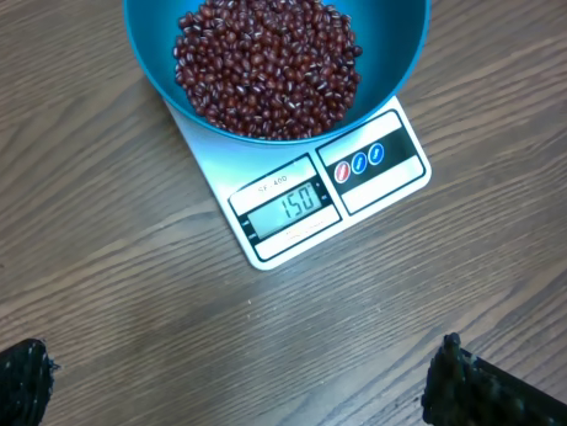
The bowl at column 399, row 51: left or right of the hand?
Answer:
right
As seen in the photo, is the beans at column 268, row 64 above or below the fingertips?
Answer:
above
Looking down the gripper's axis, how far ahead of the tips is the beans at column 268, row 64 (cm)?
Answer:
about 20.0 centimeters
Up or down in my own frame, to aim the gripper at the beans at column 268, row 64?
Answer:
up
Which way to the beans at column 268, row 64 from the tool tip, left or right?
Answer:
right
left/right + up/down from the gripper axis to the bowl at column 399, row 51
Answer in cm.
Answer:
right by 9.1 centimeters; up by 6.0 centimeters
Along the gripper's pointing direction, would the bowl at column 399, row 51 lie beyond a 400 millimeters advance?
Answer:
no
